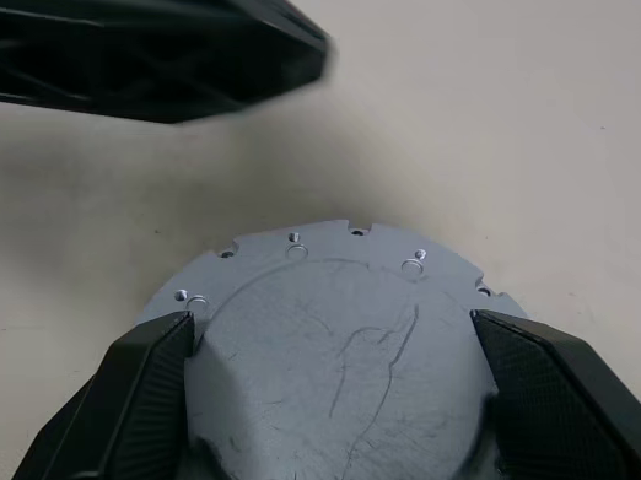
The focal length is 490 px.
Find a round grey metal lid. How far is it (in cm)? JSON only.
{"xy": [339, 383], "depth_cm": 8.7}
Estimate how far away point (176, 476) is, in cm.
8.0
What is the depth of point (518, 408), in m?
0.08
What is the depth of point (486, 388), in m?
0.09
